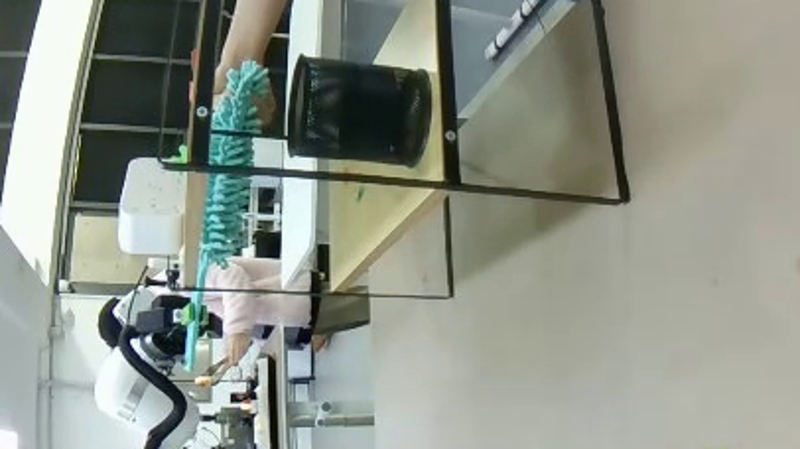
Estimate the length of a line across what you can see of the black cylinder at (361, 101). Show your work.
True span ≈ 7.8 cm
Opposite edges: (355, 159), (365, 65)
Span in pixels = √((365 − 355)² + (159 − 65)²) = 95 px
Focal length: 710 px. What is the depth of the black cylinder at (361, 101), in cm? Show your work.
Distance from the camera = focal length × true span / span in pixels = 710 × 7.8 / 95 = 58.3 cm
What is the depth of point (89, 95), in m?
4.98
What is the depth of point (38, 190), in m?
4.74
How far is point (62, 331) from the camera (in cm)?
525.6
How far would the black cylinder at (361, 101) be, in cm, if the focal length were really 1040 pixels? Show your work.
Distance from the camera = focal length × true span / span in pixels = 1040 × 7.8 / 95 = 85.4 cm
